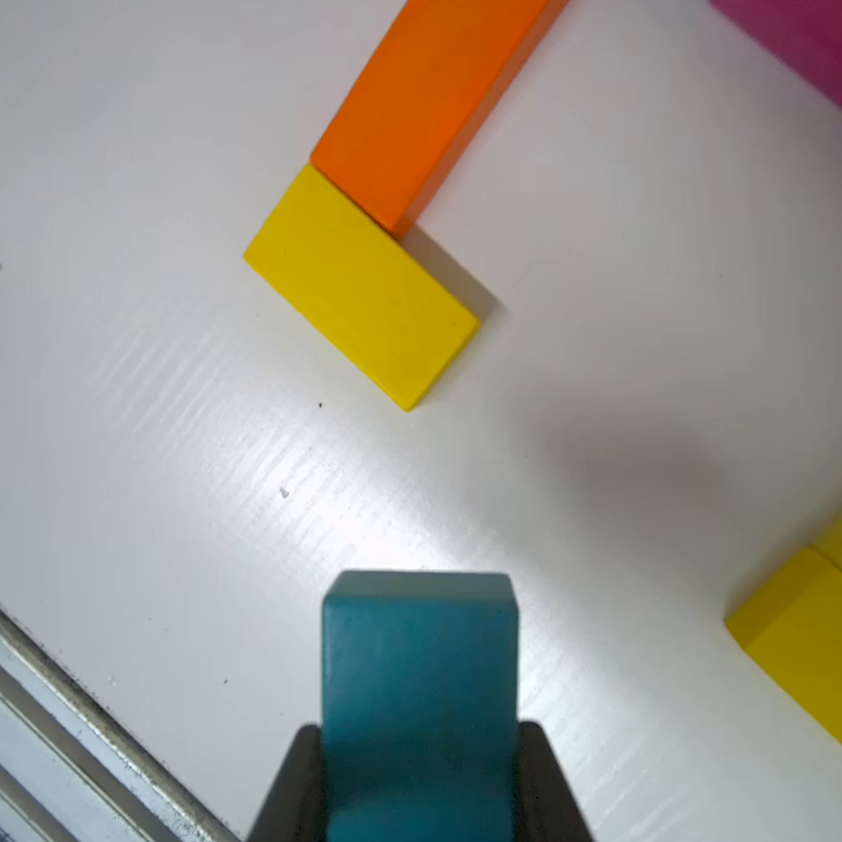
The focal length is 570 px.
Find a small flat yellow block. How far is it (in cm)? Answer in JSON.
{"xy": [365, 285], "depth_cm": 14.9}
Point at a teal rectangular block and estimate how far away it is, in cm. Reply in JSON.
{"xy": [421, 691], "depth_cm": 8.1}
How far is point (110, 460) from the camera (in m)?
0.18
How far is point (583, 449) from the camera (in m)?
0.16
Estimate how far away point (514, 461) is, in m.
0.16
